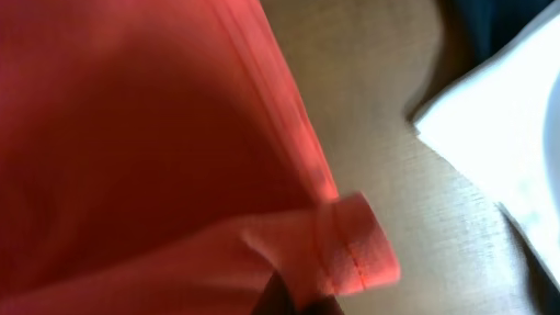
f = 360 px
- What is the depth value of the point at column 478, row 231? (in inches) Reply in plain English.
- About 7.9 inches.
- Would the point at column 559, row 177 be more than 10 inches from the camera in this shot?
- no
- How far is the point at column 300, row 60 from me, looking through this camera? (in inches) Reply in plain English.
- Around 6.9 inches.
- Depth of the point at column 354, row 4 from the viewer? (in inches) Reply in plain English.
- Roughly 6.5 inches from the viewpoint.
- does the point at column 484, row 125 sit further than 10 inches away from the lens
- no
- What's the camera depth reading for the point at column 185, row 44? (in inches) Reply in plain English.
- Close to 6.9 inches.
- More than 4 inches between the camera and the point at column 45, row 67?
- yes
- Give an estimate of the distance between the point at column 45, row 67 and the point at column 300, row 60. (in inches) Reply in plain English.
- Around 5.1 inches.
